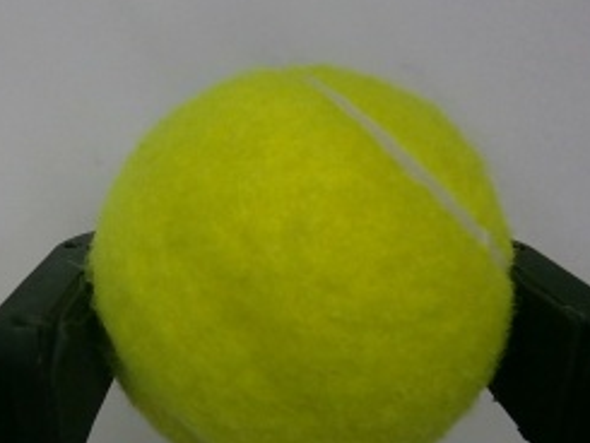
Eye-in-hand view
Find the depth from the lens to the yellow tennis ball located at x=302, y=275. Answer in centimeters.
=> ~6.2 cm
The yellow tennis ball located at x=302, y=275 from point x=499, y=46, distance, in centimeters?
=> ~15.8 cm
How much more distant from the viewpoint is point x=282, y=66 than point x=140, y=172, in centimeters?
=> ~10.2 cm
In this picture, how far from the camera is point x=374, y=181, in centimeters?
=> ~6.6 cm
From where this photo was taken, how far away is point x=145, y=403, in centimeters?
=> ~7.4 cm
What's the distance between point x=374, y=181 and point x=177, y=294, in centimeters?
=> ~2.8 cm
